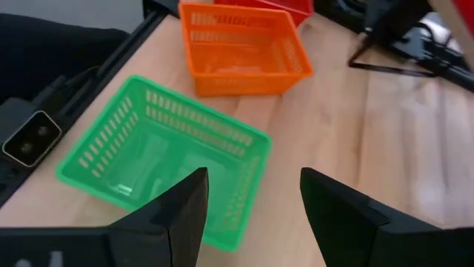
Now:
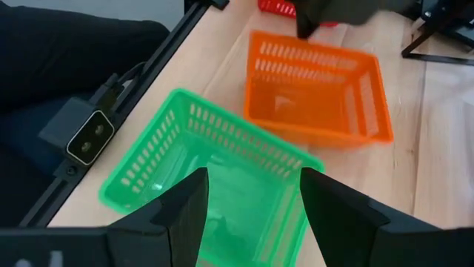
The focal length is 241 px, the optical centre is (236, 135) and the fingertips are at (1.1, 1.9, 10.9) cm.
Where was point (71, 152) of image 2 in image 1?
[8, 153]
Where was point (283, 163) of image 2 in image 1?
[236, 142]
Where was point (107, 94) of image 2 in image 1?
[53, 96]
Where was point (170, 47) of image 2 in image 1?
[129, 49]
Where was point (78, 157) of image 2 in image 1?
[18, 158]
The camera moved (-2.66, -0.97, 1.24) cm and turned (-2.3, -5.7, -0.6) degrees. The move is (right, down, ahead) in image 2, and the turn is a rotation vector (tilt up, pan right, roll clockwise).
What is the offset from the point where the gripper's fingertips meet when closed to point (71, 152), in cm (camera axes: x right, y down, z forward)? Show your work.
In image 1: (8, 153)
Lens distortion: small
Without the rotation = (8, 153) rotated by (2.3, 5.7, 0.6) degrees = (50, 140)
Disparity in x = 50 − 71 = -21 px
Pixels from centre = 50 − 236 = -186 px
Depth = (focal length × move right − pixels from centre × move ahead) / disparity = (241 × (-2.66) − (-186) × 1.24) / (-21) = (-641.06 − (-230.64)) / (-21) = -410.42 / (-21) = 19.5 cm
Right of the camera ≈ -13.6 cm
Down from the camera ≈ 1.4 cm
Offset = (right, down, depth) − fingertips = (-13.6, 1.4, 19.5) − (1.1, 1.9, 10.9) = (-14.7, -0.5, 8.6) cm
Between the fingers? no
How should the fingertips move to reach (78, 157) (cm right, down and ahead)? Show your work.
In image 1: (18, 158)
Lens distortion: small
Without the rotation = (18, 158) rotated by (2.3, 5.7, 0.6) degrees = (58, 145)
Disparity in x = 58 − 78 = -20 px
Pixels from centre = 58 − 236 = -178 px
Depth = (focal length × move right − pixels from centre × move ahead) / disparity = (241 × (-2.66) − (-178) × 1.24) / (-20) = (-641.06 − (-220.72)) / (-20) = -420.34 / (-20) = 21.0 cm
Right of the camera ≈ -13.9 cm
Down from the camera ≈ 2.0 cm
Offset = (right, down, depth) − fingertips = (-13.9, 2.0, 21.0) − (1.1, 1.9, 10.9) = (-15.0, 0.1, 10.1) cm
Between the fingers? no
